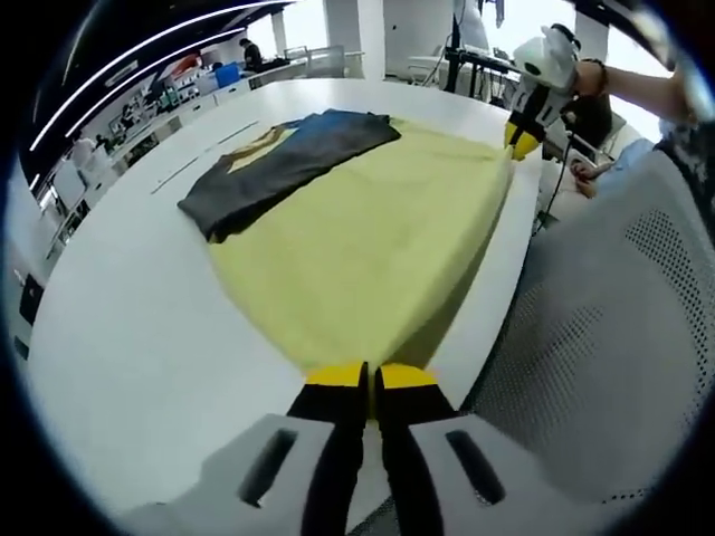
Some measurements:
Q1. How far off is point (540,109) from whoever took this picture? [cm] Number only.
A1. 19.5

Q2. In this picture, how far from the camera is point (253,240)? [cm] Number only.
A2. 20.1

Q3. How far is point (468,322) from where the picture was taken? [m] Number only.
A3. 0.153

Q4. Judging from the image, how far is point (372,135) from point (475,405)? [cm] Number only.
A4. 33.3

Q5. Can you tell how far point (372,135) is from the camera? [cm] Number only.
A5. 29.9

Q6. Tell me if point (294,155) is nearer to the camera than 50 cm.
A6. yes

